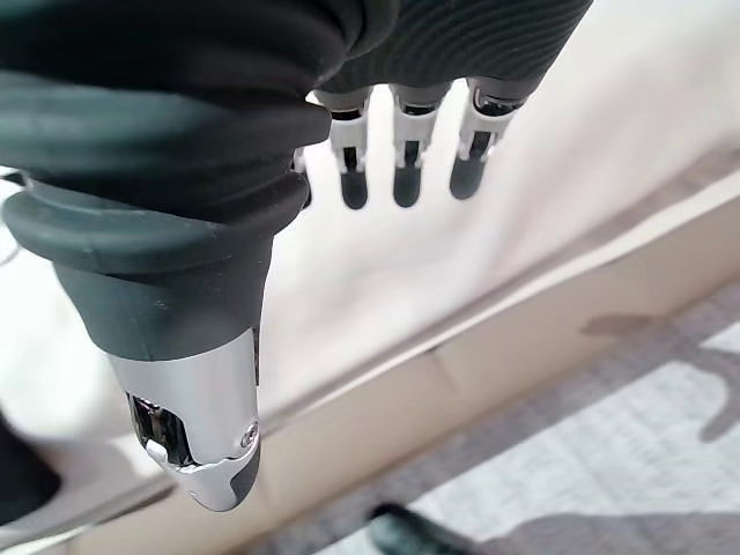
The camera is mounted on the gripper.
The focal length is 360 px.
Could you estimate how far the point at (703, 460) is from the camera? Answer: 492 mm
Could you estimate how far the point at (711, 386) is from the camera? Answer: 531 mm
Could you estimate how far the point at (675, 116) is from the camera? Answer: 313 mm
Could you estimate how far the point at (45, 288) is from the camera? Answer: 275 mm
Could you estimate how far the point at (280, 393) is from the camera? Answer: 333 mm
Could you estimate how far the point at (659, 88) is from the camera? Answer: 303 mm
Range to the point at (157, 537)? Answer: 354 mm
Distance between the point at (659, 88) and the point at (157, 537) please Answer: 606 mm
